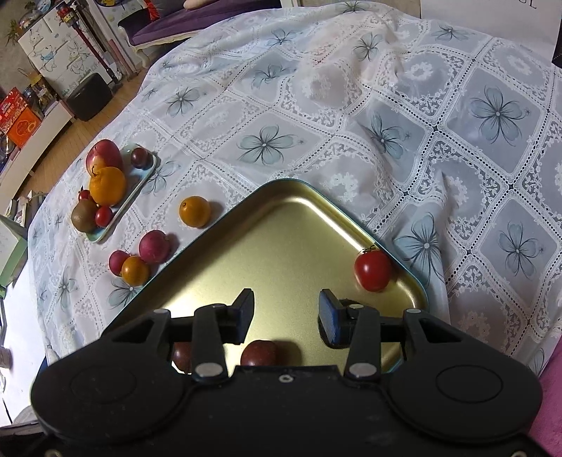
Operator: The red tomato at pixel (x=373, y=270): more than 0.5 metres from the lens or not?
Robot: no
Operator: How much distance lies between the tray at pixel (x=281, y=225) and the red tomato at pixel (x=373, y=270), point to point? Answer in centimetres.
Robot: approximately 10.8 centimetres
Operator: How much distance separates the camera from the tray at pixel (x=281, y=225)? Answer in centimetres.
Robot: approximately 27.6 centimetres
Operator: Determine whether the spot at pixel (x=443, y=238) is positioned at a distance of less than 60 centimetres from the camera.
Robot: yes
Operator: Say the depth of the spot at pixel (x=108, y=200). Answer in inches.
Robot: approximately 14.0 inches
